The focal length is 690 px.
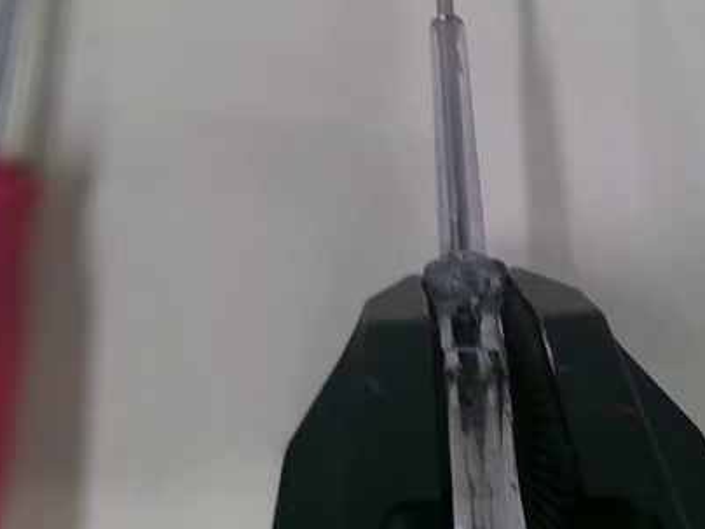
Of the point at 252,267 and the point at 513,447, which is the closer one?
the point at 513,447

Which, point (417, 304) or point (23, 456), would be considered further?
point (23, 456)

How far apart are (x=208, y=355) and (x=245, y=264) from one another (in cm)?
1.7

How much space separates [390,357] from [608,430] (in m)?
0.023

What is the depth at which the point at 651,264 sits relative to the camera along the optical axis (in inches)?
4.60

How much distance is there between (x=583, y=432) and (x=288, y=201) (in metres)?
0.075

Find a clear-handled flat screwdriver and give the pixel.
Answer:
(451, 131)

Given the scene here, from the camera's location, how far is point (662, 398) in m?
0.066

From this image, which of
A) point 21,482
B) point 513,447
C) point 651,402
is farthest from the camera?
point 21,482

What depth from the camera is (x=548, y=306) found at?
7.9 cm

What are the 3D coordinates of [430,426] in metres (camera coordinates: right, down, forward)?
(0.007, 0.015, 0.064)

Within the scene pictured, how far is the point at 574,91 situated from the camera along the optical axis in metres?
0.124

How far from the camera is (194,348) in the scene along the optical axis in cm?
12.1

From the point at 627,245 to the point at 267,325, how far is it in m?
0.065

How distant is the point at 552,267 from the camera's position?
0.388ft

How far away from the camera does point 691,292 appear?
11.5 centimetres

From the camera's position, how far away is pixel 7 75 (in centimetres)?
13.3

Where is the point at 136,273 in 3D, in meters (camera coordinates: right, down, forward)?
(-0.038, 0.001, 0.124)
